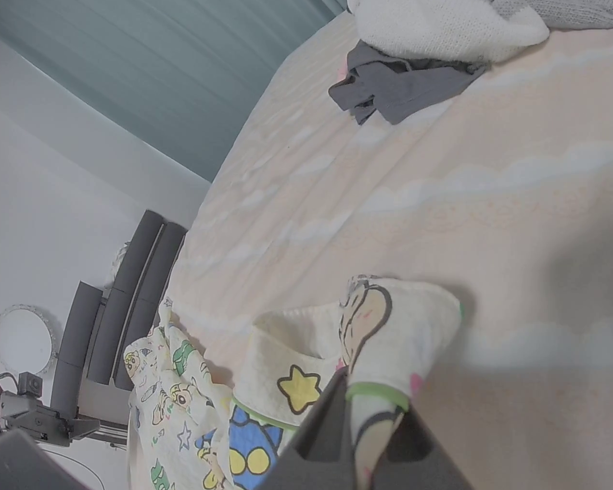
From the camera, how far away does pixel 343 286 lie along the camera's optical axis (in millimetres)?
136

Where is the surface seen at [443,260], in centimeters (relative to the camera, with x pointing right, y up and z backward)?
(5.9, -0.7, -9.7)

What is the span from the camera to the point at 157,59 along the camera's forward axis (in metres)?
1.161

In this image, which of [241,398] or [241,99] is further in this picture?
[241,99]

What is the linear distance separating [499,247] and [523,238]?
0.010 m

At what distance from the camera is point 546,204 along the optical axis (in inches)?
2.72

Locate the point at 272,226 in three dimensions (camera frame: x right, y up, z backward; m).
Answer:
(-0.032, 0.017, -0.235)

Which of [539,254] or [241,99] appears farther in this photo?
[241,99]

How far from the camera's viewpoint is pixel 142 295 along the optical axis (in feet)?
5.196

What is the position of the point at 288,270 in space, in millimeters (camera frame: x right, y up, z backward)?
(-13, -19, -183)

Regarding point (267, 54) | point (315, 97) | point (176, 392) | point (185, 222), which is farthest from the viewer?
point (185, 222)

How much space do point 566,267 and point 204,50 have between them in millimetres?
1639

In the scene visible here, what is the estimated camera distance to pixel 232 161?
0.574 m

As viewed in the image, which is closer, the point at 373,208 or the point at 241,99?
the point at 373,208

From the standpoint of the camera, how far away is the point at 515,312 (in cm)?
6.7

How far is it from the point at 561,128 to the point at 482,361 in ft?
0.369

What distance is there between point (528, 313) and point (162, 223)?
210.4cm

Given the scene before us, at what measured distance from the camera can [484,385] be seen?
6.5cm

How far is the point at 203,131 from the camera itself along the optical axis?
164.0cm

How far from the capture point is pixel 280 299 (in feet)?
0.574

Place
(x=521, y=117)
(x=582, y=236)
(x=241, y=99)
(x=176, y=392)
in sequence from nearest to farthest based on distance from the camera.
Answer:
(x=582, y=236)
(x=521, y=117)
(x=176, y=392)
(x=241, y=99)

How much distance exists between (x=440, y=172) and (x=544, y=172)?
0.053 meters

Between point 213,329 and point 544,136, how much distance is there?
0.296 meters
